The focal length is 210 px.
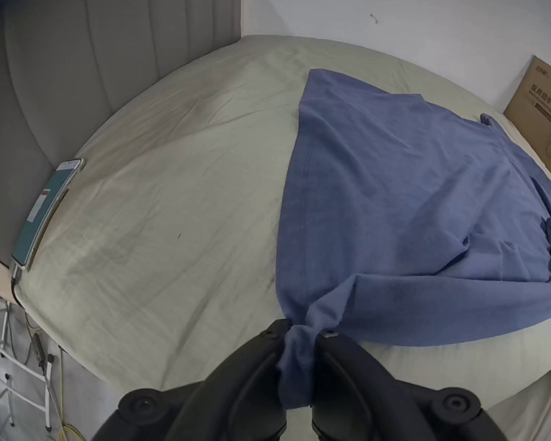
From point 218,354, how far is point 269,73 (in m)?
0.440

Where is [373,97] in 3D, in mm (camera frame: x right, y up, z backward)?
(161, 216, -301)

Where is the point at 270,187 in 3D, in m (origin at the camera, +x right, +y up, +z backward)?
(-0.004, 0.028, -0.180)

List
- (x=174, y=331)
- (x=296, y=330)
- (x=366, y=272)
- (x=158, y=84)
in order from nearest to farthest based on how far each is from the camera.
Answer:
(x=296, y=330), (x=174, y=331), (x=366, y=272), (x=158, y=84)

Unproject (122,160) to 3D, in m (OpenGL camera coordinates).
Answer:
(-0.183, 0.073, -0.207)

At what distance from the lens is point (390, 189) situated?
0.595 feet

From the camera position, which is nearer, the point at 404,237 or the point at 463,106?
the point at 404,237

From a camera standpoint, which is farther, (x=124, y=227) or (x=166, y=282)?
(x=124, y=227)

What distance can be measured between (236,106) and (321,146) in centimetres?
14.3

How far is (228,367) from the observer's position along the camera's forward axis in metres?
0.063

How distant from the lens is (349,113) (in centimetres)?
25.4

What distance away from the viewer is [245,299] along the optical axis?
12.7 cm

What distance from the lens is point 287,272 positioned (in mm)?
136

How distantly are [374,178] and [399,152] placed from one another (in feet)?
0.234

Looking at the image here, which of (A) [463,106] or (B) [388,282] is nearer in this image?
(B) [388,282]

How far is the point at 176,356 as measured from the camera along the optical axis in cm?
10.5

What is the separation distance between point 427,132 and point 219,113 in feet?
1.006

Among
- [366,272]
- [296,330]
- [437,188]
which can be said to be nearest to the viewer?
[296,330]

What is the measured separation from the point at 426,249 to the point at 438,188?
9.4cm

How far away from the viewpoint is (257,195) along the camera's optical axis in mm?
174

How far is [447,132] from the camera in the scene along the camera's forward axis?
26.4 centimetres

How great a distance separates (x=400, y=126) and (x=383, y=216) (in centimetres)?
17.8

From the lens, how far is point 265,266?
14.0cm
